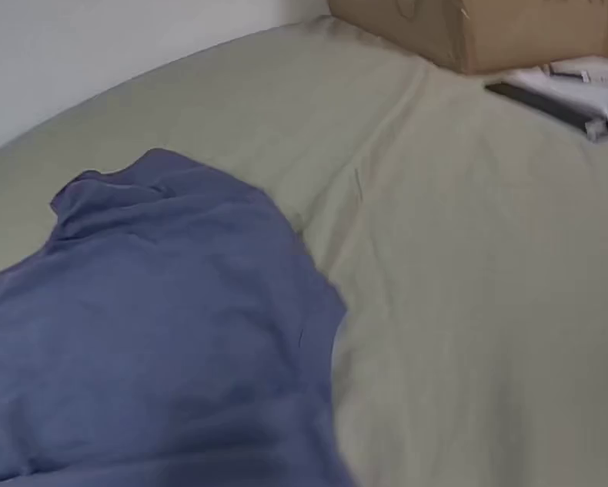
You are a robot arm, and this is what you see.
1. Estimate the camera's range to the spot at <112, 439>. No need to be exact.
~22cm
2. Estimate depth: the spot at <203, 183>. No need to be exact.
~40cm
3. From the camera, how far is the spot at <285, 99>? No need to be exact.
~55cm
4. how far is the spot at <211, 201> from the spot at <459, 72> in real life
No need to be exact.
~38cm
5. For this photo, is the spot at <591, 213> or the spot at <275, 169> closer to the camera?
the spot at <591, 213>
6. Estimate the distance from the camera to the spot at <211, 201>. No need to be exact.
~37cm
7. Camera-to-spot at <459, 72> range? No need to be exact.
~54cm
